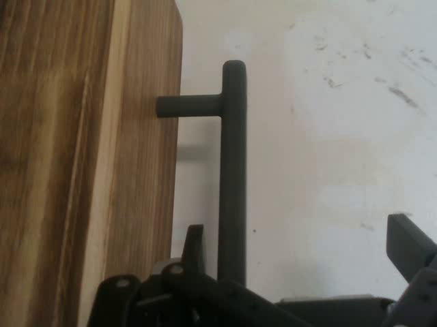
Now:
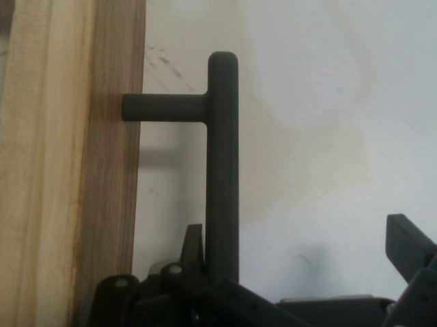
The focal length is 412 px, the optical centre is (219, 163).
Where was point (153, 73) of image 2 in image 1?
[417, 67]
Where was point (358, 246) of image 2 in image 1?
out of view
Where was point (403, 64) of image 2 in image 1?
out of view
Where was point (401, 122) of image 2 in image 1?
out of view
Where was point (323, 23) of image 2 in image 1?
out of view
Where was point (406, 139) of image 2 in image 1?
out of view
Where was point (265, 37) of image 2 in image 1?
out of view
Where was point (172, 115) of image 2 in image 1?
moved
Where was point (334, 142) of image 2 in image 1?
out of view
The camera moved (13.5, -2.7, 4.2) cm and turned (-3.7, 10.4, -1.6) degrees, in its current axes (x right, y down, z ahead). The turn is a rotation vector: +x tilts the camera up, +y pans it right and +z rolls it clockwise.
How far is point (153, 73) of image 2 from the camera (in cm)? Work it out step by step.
Match in image 1: (417, 67)
Lens distortion: small
With the camera's turn undone = (417, 67) rotated by (3.7, -10.4, 1.6) degrees = (337, 50)
Parallax in x = 337 - 153 = 184 px
Pixels from centre = 337 - 219 = 118 px
Depth = (focal length · move right - pixels from centre · move ahead) / parallax = (412 · 13.5 - 118 · 4.2) / 184 = (5562 - 495.6) / 184 = 5066.4 / 184 = 27.5 cm
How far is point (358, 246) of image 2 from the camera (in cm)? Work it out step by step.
Match in image 1: out of view, so can't triangulate
Depth by eye ≈ 25.4 cm
